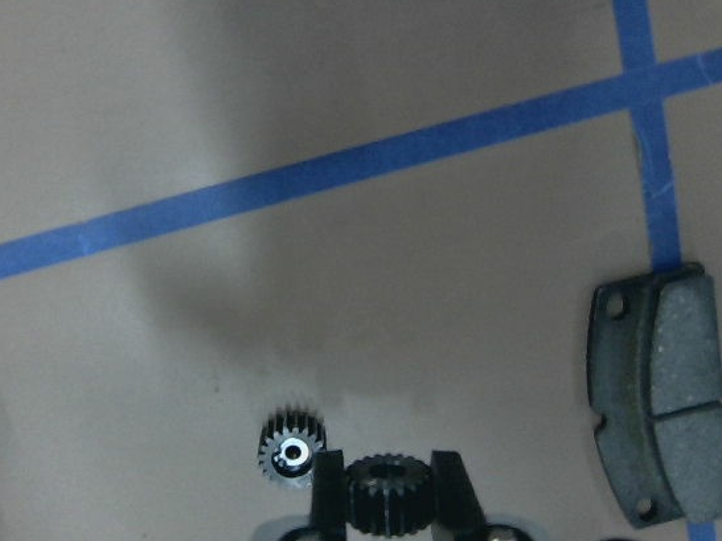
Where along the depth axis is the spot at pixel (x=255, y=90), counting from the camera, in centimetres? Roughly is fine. Around 17cm.
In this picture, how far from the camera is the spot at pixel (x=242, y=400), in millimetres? Around 194mm.
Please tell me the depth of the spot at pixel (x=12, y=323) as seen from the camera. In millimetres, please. Around 180mm.
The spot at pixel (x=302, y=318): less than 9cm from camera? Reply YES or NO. NO.
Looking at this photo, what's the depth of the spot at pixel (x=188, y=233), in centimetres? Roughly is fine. Around 18cm.
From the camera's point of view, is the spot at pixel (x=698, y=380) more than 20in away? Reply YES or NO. NO.
